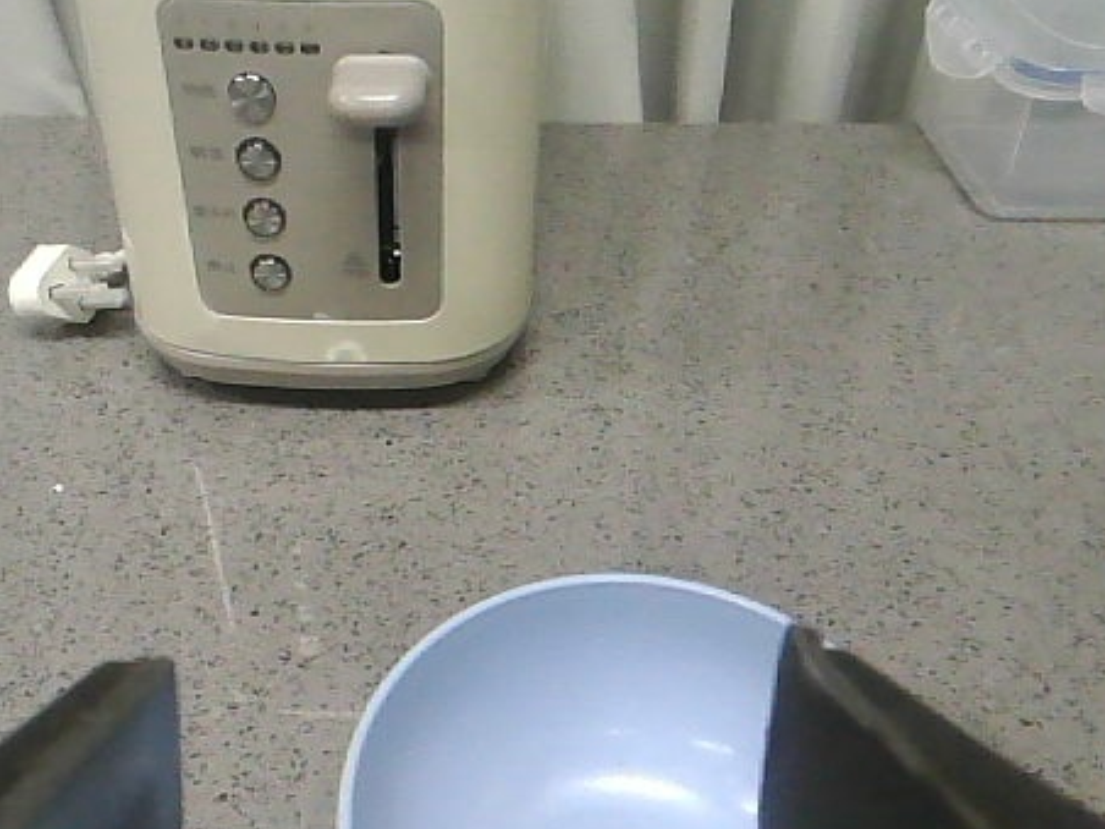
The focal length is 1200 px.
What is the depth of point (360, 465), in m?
0.427
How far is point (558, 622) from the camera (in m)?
0.311
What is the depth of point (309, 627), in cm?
36.9
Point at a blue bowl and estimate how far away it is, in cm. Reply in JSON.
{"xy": [551, 781], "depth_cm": 31.3}
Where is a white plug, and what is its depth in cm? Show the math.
Location: (62, 280)
Opposite edges: (11, 283), (108, 283)
Size in pixels = 108 − 11 = 97 px
Physical size ≈ 3.6 cm
Depth = focal length × physical size / size in pixels = 1200 × 3.6 / 97 = 44.5 cm
